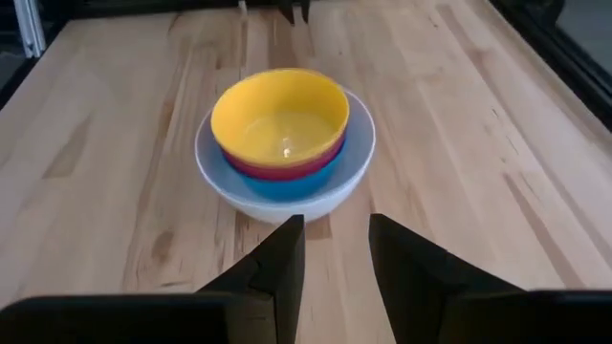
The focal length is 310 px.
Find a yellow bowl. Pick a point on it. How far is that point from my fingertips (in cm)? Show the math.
Where the fingertips would meet: at (340, 225), depth ≈ 10.9 cm
Yellow bowl: at (279, 118), depth ≈ 31.5 cm
Ahead = object depth − fingertip depth = 31.5 − 10.9 = 20.6 cm
Right of the fingertips ≈ -4.1 cm
Down from the fingertips ≈ -7.3 cm
Total distance = √(ahead² + right² + down²) = √(20.6² + (-4.1)² + (-7.3)²) = 22.2 cm
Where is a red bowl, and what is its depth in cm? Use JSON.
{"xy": [292, 172], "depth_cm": 24.3}
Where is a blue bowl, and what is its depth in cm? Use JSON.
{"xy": [285, 190], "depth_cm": 25.3}
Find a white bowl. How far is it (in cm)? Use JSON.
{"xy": [271, 210], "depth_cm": 23.7}
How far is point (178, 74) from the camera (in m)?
0.436
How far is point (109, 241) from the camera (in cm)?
28.5
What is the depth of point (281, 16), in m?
0.522
